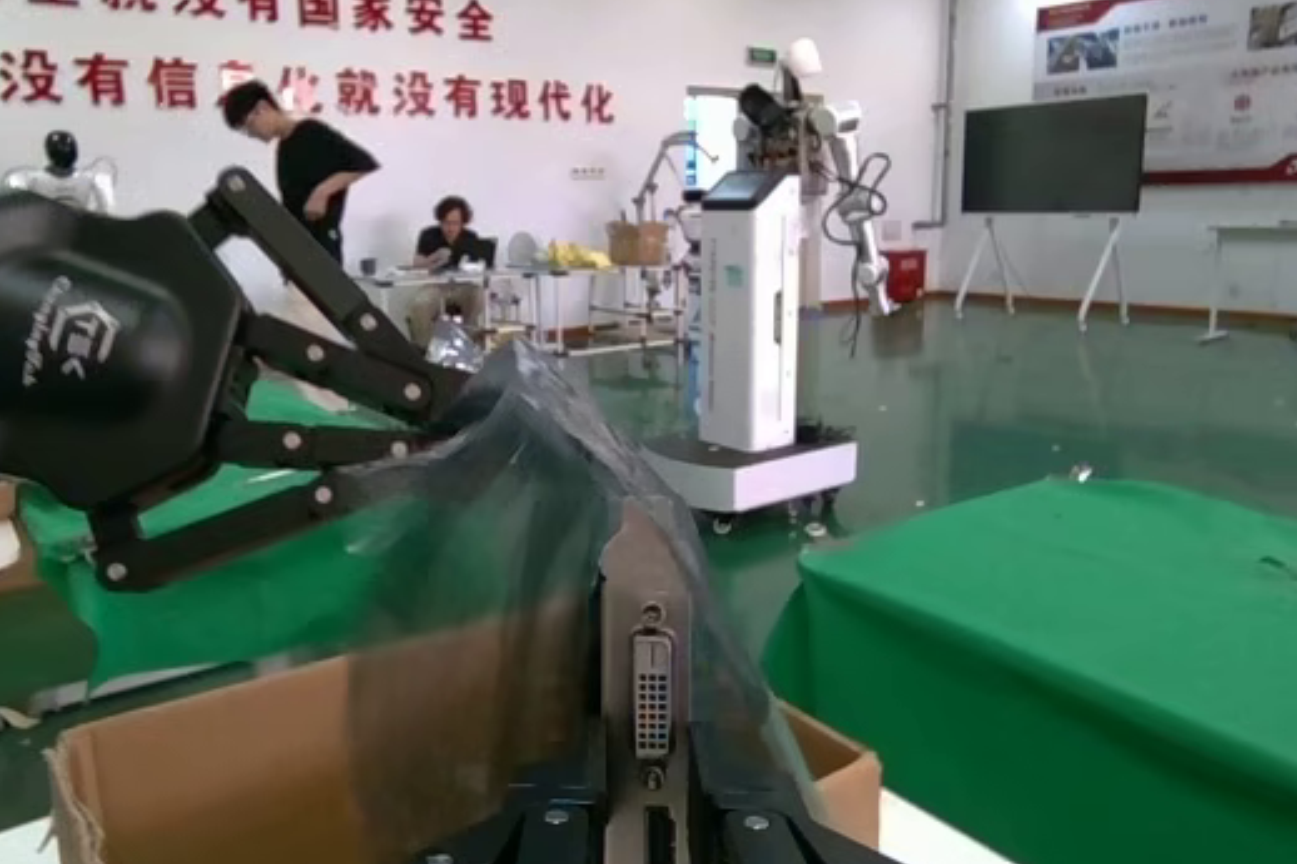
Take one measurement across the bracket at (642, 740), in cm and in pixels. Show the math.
Actual size ≈ 1.2 cm
Edges: (607, 741), (687, 740)
Size in pixels = √((687 − 607)² + (741 − 740)²) = 80 px
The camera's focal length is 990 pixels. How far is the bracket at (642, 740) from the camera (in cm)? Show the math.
Depth = focal length × actual size / size in pixels = 990 × 1.2 / 80 = 14.8 cm
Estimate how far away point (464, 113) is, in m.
5.920
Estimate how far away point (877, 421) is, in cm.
455.1
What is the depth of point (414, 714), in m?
0.179
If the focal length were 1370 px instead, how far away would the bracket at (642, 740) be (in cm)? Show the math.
Depth = focal length × actual size / size in pixels = 1370 × 1.2 / 80 = 20.6 cm
